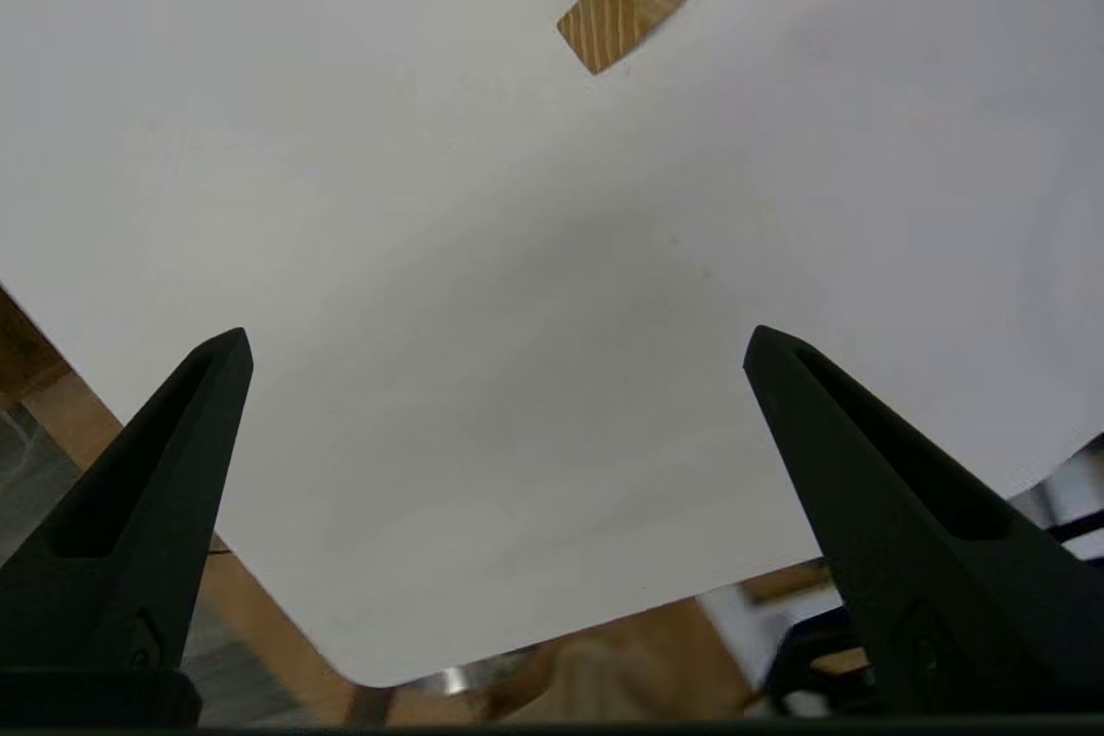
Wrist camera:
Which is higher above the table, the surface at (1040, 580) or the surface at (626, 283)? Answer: It's the surface at (1040, 580).
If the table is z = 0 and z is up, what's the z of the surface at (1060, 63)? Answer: It's 0.0 cm up.
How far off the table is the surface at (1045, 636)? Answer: Its height is 23.3 cm.
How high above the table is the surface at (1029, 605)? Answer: It's 23.0 cm up.
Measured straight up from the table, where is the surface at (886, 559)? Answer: It's 21.4 cm up.
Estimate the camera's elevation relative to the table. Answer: It's 28.9 cm up.
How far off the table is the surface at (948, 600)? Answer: Its height is 22.5 cm.
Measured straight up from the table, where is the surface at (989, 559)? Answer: It's 22.3 cm up.
